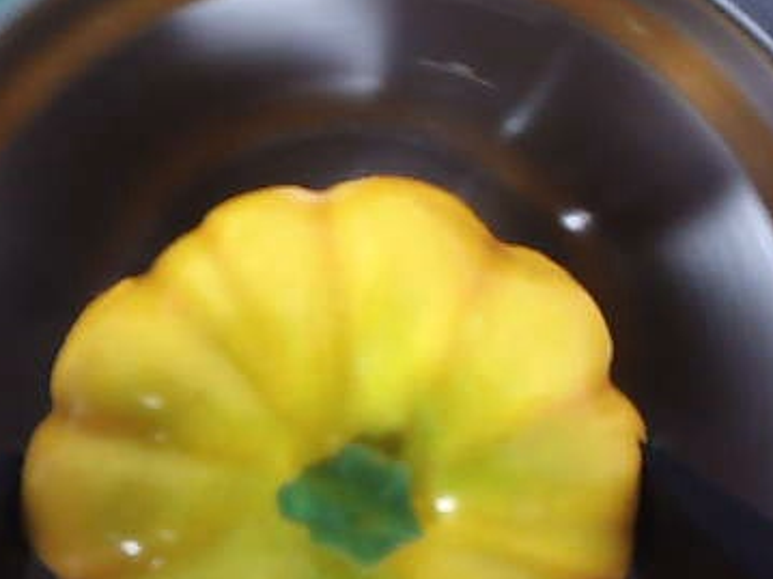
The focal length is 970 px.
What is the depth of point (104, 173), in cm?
16.1
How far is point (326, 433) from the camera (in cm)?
9.9
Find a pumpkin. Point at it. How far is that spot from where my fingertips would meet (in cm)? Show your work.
Where the fingertips would meet: at (335, 484), depth ≈ 12.3 cm
Pumpkin: at (341, 463), depth ≈ 9.7 cm
Forward = object depth - fingertip depth = 9.7 - 12.3 = -2.6 cm
Right of the fingertips ≈ 0.0 cm
Down from the fingertips ≈ -0.8 cm
Distance = sqrt(forward^2 + right^2 + down^2) = sqrt((-2.6)^2 + 0.0^2 + (-0.8)^2) = 2.7 cm
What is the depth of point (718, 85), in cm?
13.2
